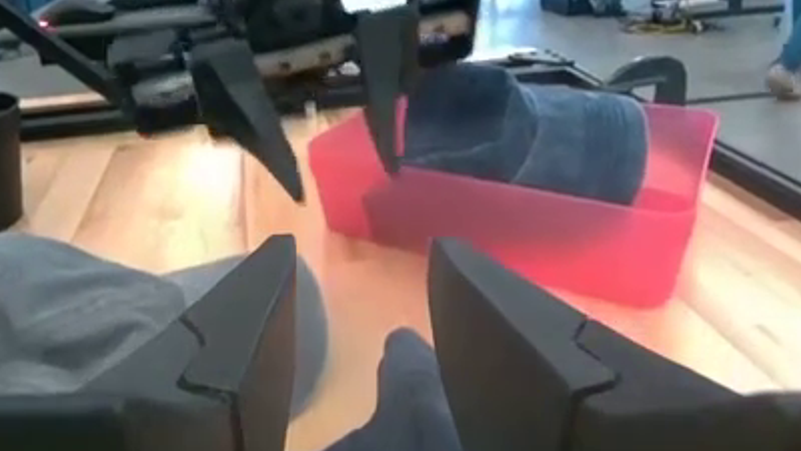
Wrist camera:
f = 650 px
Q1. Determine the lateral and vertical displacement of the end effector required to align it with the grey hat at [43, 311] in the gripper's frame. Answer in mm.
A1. The in-plane displacement from the gripper axis to the grey hat at [43, 311] amounts to 148 mm left and 138 mm down.

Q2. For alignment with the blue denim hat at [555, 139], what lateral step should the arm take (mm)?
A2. 143 mm right to line up with the blue denim hat at [555, 139].

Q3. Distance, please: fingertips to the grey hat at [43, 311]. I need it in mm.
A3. The fingertips are 274 mm from the grey hat at [43, 311].

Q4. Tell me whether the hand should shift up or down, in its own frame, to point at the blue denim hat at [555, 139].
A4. To aim directly at the blue denim hat at [555, 139], the end effector must shift, in its own frame, down.

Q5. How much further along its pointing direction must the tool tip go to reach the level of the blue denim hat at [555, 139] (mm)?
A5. The blue denim hat at [555, 139] is 285 mm ahead.

